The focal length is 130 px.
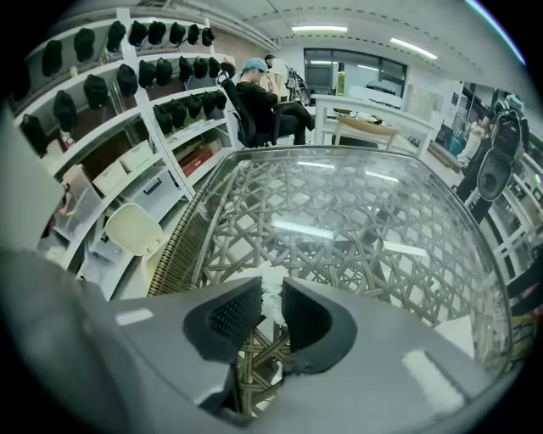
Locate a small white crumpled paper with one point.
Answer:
(268, 275)

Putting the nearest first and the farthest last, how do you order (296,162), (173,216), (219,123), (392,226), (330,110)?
(392,226) < (296,162) < (173,216) < (219,123) < (330,110)

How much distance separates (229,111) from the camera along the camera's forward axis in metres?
1.381

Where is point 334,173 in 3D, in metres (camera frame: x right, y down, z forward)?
(0.123, -0.086, 0.236)

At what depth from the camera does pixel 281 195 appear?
213mm

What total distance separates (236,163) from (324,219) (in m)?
0.246

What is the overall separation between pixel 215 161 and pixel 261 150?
1424mm

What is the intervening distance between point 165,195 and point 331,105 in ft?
4.607

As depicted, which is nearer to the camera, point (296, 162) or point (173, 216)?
point (296, 162)

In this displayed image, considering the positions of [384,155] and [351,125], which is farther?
[351,125]

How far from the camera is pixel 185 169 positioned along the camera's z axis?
47.15 inches

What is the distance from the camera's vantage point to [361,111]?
19.28 inches

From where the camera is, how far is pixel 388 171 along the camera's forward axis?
0.228 m

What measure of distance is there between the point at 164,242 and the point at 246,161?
1.749 feet

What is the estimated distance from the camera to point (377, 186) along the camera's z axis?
0.203 meters

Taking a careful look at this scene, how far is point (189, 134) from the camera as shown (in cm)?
100.4

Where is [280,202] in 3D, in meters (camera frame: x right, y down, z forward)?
(0.011, -0.022, 0.205)

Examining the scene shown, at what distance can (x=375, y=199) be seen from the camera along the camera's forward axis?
0.184m
